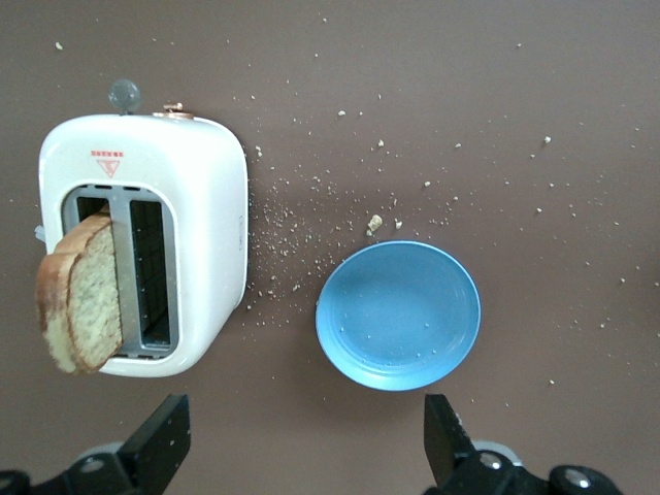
Prompt: Align with the toaster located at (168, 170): left or right?
Response: left

Prompt: I need to point straight at the slice. How much left/right, how much up/down? A rough figure will do.
Response: left by 16cm, up by 4cm

Prompt: Hey, is the blue plate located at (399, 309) within 70cm of your fingertips right now?
Response: yes

Prompt: How far forward along the gripper's pointing direction does the toaster sit relative to the gripper's fingertips? A rough figure will do.
Response: 14cm

Prompt: Approach-axis distance from fingertips to the slice, please. A rough figure will do.
Response: 11cm

